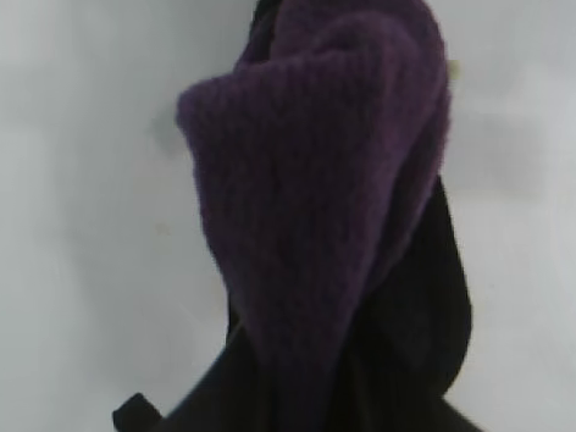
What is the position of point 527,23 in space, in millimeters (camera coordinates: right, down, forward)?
(67, -54, 173)

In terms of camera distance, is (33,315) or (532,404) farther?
(33,315)

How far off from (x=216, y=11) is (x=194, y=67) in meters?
0.02

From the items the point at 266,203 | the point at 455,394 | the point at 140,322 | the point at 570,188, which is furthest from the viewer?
the point at 140,322

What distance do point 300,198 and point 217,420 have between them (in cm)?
3.1

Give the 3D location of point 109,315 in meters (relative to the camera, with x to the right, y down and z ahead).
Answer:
(-0.070, 0.039, 0.248)

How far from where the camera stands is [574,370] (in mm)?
193

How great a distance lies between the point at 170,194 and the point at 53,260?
6.1 cm

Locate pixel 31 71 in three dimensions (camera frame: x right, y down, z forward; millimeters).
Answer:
(-95, -54, 231)

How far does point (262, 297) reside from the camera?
8.9 centimetres

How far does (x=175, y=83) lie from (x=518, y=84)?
0.11 metres

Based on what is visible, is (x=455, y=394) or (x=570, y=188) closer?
(x=570, y=188)

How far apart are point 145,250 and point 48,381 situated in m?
0.08

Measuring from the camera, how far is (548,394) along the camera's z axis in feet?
0.65

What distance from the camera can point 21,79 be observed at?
233 mm

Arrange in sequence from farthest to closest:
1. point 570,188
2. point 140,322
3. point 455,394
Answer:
1. point 140,322
2. point 455,394
3. point 570,188

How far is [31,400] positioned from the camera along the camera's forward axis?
27.2 centimetres

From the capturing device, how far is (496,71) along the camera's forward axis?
0.586 feet

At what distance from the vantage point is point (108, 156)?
0.23 m

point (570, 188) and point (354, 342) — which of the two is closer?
point (354, 342)

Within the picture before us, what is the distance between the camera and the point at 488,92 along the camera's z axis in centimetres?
18.1

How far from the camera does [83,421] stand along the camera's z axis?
0.871 feet

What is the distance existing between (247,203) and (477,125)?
117 mm
